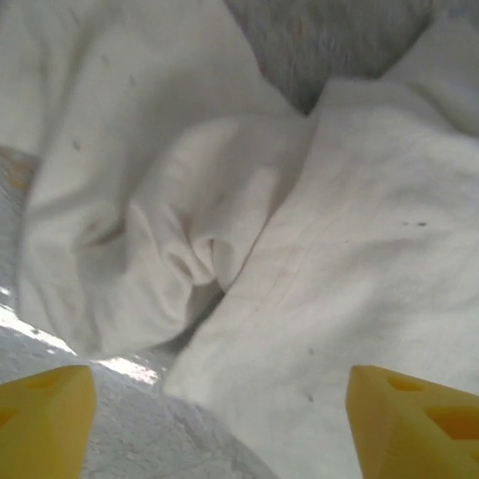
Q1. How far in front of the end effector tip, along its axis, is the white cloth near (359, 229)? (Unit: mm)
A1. ~70 mm

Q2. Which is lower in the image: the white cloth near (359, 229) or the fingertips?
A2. The fingertips

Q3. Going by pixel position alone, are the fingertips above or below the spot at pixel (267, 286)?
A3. Below

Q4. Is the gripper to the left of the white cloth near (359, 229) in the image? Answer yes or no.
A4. Yes

